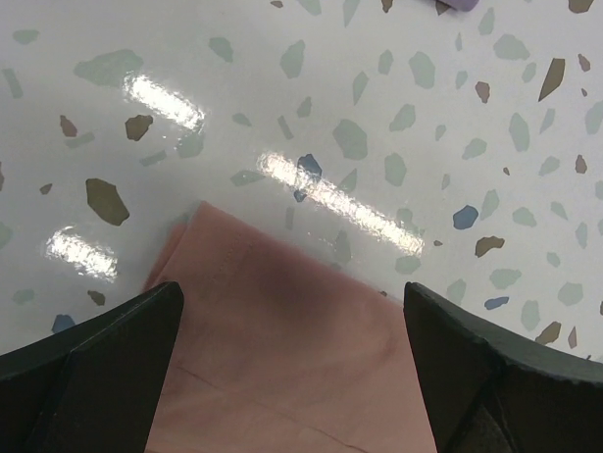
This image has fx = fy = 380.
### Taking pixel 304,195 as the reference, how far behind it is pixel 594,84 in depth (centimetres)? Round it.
3 centimetres

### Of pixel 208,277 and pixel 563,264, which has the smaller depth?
pixel 208,277

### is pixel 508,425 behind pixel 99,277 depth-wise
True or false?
false

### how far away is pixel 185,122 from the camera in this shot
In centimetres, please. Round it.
16 centimetres

